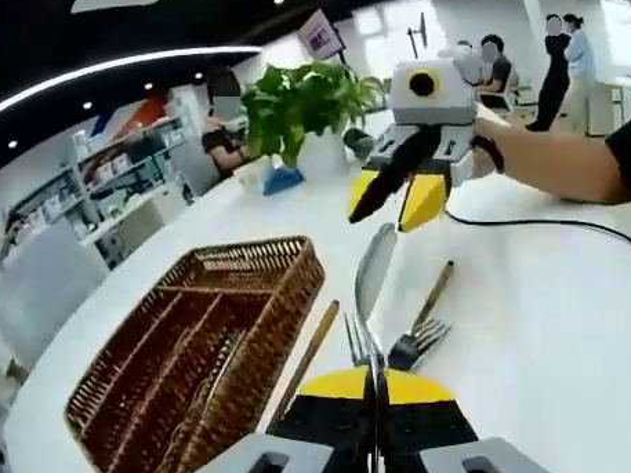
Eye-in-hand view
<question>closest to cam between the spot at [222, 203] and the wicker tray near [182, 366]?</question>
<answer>Closer: the wicker tray near [182, 366]</answer>
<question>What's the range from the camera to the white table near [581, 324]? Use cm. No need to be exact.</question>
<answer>Roughly 15cm from the viewpoint.</answer>
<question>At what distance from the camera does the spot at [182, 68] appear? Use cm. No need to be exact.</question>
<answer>Maybe 428cm.</answer>
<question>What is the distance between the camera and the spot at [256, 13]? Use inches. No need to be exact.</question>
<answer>Estimated at 131in.</answer>
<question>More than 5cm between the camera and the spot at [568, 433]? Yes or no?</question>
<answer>yes</answer>
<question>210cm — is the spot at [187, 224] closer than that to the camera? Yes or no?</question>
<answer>yes</answer>
